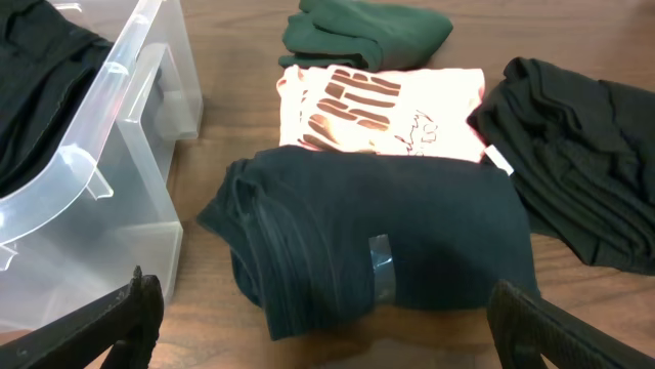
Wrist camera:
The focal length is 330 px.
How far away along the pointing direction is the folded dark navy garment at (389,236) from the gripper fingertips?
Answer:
9.9 centimeters
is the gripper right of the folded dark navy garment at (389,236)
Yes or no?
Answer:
No
